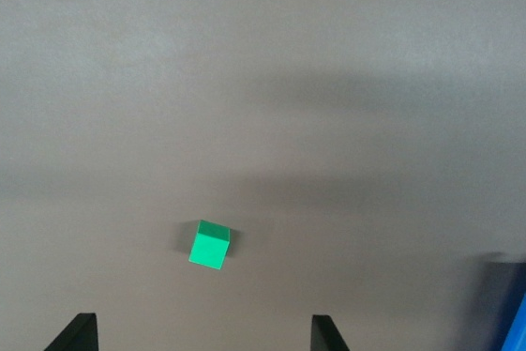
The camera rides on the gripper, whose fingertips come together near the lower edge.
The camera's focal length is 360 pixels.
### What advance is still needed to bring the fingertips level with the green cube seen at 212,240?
Still 21 centimeters.

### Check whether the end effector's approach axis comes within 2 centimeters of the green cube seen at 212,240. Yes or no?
yes

